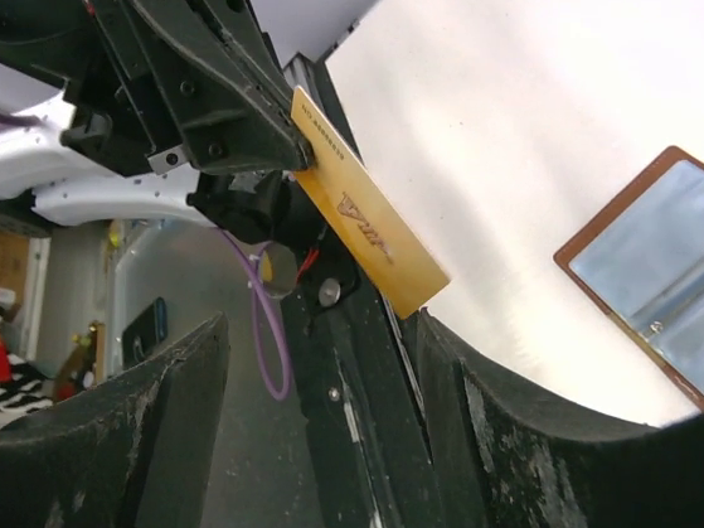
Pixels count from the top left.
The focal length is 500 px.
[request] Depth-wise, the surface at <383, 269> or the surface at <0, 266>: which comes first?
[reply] The surface at <383, 269>
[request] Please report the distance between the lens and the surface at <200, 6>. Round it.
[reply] ~8 inches
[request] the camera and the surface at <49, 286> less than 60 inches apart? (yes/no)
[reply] No
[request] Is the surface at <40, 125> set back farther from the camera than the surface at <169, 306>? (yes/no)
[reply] No
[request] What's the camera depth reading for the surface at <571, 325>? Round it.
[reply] ~13 inches
